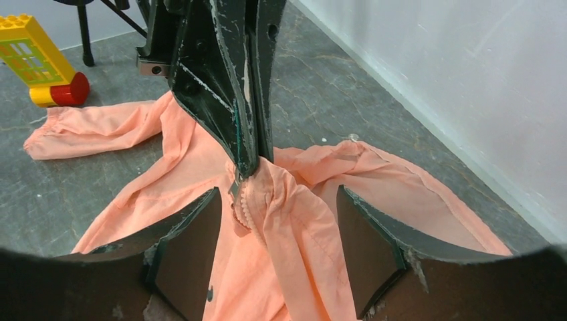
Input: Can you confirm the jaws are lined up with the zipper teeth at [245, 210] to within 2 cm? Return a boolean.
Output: false
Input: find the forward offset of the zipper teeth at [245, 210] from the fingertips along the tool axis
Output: 0.6 cm
